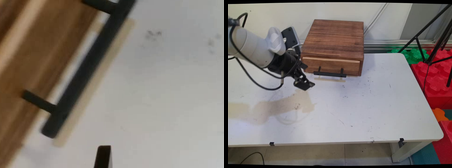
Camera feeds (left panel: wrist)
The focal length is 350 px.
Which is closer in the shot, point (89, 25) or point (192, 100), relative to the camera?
point (192, 100)

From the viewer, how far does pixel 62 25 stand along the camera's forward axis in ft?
1.27

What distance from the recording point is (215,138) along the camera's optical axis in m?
0.38

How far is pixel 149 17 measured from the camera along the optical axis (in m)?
0.44

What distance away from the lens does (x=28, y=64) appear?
362 millimetres

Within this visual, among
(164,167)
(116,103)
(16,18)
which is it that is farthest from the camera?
(116,103)

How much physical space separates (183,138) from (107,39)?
0.14 meters

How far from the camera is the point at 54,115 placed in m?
0.36

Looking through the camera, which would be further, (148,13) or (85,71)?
(148,13)

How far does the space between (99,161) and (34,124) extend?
0.29 metres

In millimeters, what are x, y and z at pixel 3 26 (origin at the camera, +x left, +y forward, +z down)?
(99, 332, -53)

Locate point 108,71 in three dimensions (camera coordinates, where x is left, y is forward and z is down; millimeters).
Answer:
(4, 434, -15)

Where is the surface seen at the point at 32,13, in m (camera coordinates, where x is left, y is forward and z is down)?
(0.075, 0.342, -0.067)

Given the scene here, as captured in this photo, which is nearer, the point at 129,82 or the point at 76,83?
the point at 76,83

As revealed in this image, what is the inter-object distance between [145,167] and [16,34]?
0.635 feet

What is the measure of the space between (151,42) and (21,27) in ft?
0.53

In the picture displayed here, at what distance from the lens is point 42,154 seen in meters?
0.42

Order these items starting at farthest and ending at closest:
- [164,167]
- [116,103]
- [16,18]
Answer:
1. [116,103]
2. [164,167]
3. [16,18]

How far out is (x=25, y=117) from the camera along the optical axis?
15.86 inches

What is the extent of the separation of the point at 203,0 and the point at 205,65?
84 mm

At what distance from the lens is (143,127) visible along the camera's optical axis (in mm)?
402

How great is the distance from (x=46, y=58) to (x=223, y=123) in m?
0.20

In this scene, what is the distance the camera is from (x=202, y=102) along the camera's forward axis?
0.39 metres
